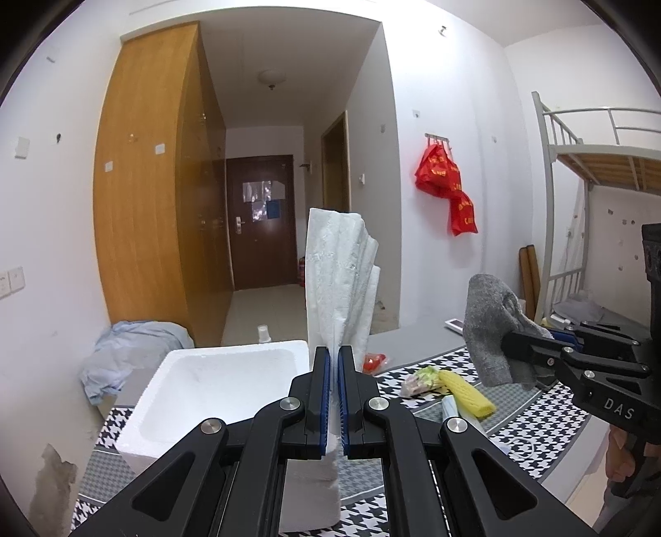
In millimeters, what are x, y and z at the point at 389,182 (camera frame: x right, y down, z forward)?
(358, -658, 1476)

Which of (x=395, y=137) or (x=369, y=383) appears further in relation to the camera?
(x=395, y=137)

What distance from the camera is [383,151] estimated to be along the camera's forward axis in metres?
1.473

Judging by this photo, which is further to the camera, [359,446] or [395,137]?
[395,137]

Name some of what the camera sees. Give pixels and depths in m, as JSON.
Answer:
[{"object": "white folded paper towel", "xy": [339, 273], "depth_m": 0.132}, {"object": "foam box", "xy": [215, 380], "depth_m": 0.278}]

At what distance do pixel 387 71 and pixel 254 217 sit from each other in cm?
290.7

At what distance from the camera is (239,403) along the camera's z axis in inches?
11.46

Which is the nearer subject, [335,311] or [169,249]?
[335,311]

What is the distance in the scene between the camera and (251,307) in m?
3.076

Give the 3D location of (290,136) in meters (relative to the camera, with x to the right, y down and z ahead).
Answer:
(-0.666, -2.365, 3.458)

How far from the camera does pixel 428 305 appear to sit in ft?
5.380

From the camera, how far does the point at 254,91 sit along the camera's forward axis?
6.956 feet

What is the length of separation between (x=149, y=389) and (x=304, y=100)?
334.1cm

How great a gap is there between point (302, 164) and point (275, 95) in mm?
1341

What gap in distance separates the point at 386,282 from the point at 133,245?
1.616m

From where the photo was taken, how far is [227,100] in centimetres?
223.7

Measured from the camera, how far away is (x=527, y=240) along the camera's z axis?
1880mm

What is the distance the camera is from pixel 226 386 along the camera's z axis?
0.282 meters
